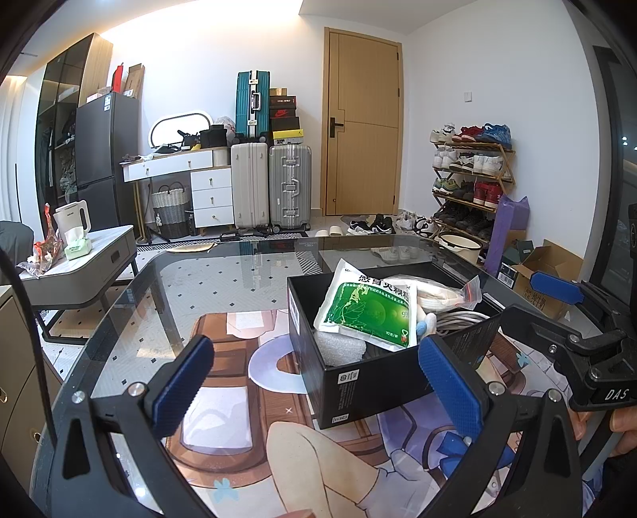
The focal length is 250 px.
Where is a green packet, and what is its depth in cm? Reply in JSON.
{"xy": [372, 310], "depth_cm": 18.0}
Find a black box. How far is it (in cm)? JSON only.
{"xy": [385, 380], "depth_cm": 14.6}
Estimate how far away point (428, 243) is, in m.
0.587
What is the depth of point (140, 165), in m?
1.506
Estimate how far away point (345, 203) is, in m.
2.592
